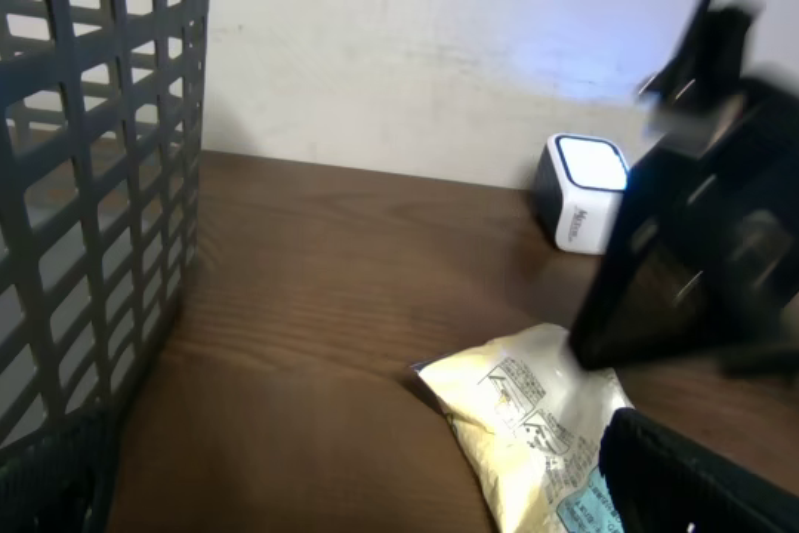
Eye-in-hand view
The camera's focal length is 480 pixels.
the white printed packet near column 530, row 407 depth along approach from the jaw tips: 12.9 cm
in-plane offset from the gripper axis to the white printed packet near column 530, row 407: Right 8.9 cm; down 11.0 cm
